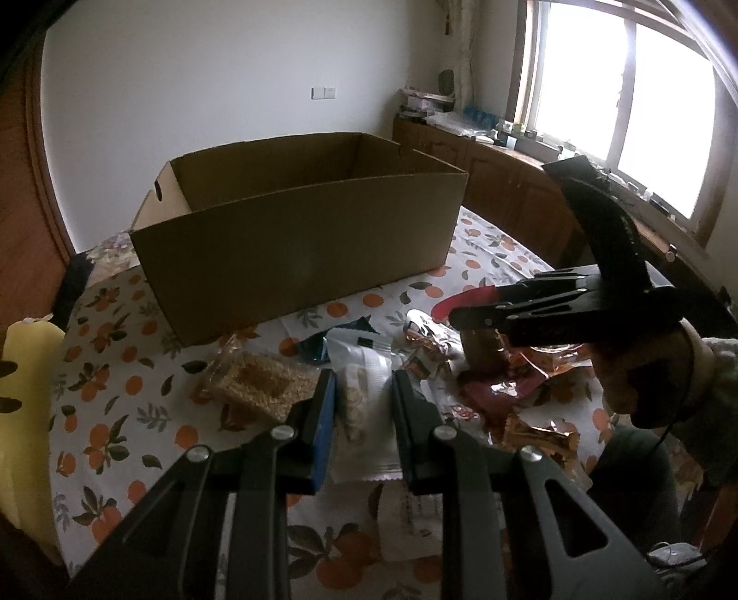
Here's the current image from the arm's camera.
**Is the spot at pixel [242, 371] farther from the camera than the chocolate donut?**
I'd need a view that shows the chocolate donut, and this one doesn't.

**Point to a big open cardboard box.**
[295, 240]

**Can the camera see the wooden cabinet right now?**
yep

